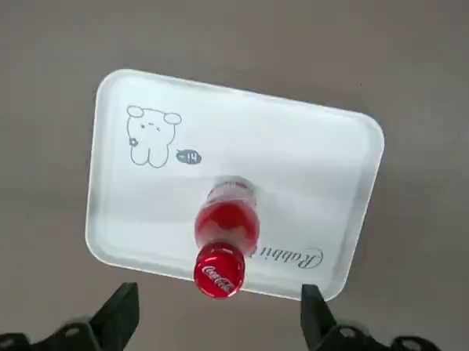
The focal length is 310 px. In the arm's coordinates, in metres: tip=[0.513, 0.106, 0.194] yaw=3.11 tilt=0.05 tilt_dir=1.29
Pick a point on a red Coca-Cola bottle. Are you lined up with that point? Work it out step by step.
Red Coca-Cola bottle: pixel (226, 226)
Where the gripper would land: (222, 282)
Error right in the picture ≈ -0.002 m
Error up in the picture ≈ 0.017 m
Picture right, in the arm's axes = (cos(yaw), sin(yaw)) = (cos(3.11), sin(3.11)) = (-1.000, 0.032)
Picture up, in the arm's axes = (-sin(yaw), cos(yaw)) = (-0.032, -1.000)
Move = error right × picture right + error up × picture up = -0.002 × (-1.000, 0.032) + 0.017 × (-0.032, -1.000) = (0.001, -0.017) m
Goal = tip + move = (0.513, 0.106) + (0.001, -0.017) = (0.514, 0.089) m
Length of the move = √(0.001² + (-0.017)²) = 0.017 m
Lined up (within 0.02 m)? 0.017 < 0.02, so yes
